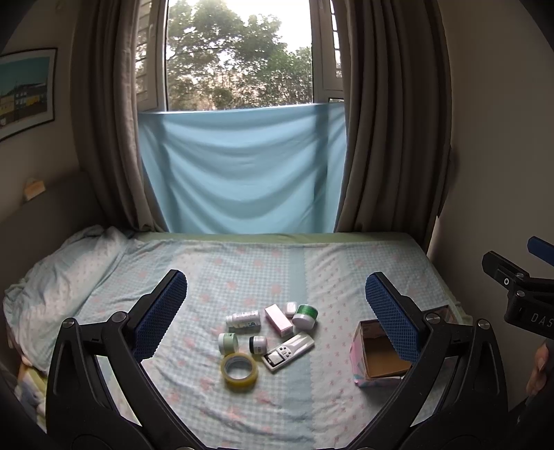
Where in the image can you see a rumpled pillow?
(58, 287)

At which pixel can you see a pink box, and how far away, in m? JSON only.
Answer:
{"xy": [277, 319], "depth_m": 0.592}

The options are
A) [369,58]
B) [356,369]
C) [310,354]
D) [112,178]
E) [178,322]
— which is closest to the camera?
[356,369]

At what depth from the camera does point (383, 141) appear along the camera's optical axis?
32.83 inches

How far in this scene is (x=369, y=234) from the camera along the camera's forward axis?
102.4cm

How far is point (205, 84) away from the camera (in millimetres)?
986

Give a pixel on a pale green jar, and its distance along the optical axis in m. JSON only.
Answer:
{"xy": [228, 342], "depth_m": 0.496}

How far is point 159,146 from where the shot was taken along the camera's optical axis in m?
1.102

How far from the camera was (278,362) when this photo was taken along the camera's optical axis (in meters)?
0.477

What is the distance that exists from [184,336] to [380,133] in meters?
1.092

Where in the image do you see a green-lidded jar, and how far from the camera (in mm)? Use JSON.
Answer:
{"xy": [305, 316], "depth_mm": 571}

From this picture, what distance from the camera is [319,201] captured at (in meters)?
1.225

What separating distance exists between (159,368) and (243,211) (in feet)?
3.173

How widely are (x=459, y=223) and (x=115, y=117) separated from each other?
1774 mm

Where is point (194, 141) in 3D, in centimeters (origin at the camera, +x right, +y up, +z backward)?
(-47.0, 39.8, -109.6)

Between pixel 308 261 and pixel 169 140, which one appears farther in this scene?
pixel 169 140

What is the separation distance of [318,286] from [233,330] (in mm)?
349

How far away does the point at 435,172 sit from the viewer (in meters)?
0.846

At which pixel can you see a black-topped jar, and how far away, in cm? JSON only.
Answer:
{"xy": [258, 344], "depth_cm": 50.4}

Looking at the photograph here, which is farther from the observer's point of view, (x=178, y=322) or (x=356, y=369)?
(x=178, y=322)

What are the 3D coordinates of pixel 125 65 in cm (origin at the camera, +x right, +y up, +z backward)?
(-75.0, 72.4, -66.2)

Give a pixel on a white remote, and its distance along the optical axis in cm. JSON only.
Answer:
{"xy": [288, 351], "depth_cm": 51.2}

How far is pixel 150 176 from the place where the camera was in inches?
45.97
